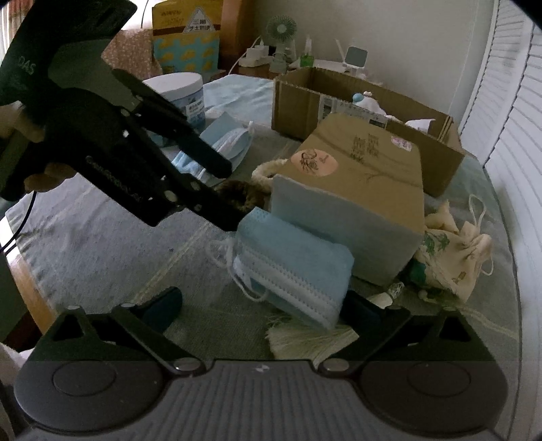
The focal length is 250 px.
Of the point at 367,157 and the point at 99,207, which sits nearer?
the point at 367,157

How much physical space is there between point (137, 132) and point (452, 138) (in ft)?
1.08

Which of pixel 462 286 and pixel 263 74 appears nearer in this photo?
pixel 462 286

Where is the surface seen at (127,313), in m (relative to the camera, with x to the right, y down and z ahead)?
(-0.049, 0.029, 0.079)

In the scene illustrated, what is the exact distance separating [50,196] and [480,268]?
1.421 feet

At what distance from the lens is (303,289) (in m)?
0.13

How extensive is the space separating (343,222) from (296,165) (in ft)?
0.15

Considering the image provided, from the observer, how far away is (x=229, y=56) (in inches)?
30.31

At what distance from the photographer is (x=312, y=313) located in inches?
4.91

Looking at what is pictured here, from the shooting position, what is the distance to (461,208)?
8.87 inches

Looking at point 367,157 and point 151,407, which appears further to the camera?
point 367,157

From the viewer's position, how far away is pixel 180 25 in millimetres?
605

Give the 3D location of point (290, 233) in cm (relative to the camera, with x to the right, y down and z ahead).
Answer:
(1.6, 0.0, 14.8)

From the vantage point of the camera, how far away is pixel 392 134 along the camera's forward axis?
0.652 feet

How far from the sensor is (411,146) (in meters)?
0.19

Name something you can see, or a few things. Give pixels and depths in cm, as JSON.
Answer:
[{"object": "printed drawstring pouch", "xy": [454, 257], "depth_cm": 14.9}, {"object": "white-lidded jar", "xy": [180, 91], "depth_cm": 23.6}]

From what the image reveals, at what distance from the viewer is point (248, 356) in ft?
0.43

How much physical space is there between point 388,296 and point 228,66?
957mm
